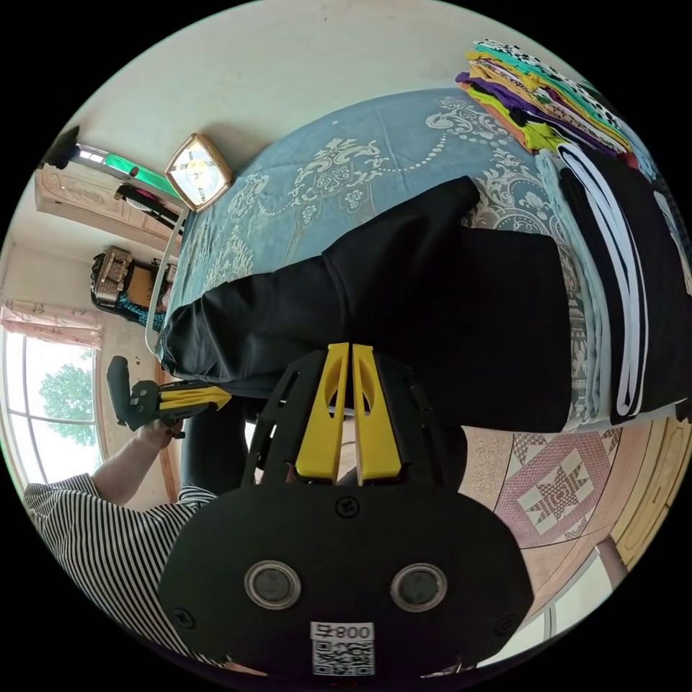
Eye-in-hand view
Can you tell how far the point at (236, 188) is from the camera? approx. 72.4 centimetres
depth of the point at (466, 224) approx. 28.4 centimetres
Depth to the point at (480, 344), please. approx. 26.2 centimetres
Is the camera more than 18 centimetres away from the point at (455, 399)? yes
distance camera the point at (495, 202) approx. 26.2 centimetres
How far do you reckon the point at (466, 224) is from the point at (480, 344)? approx. 21.8 centimetres
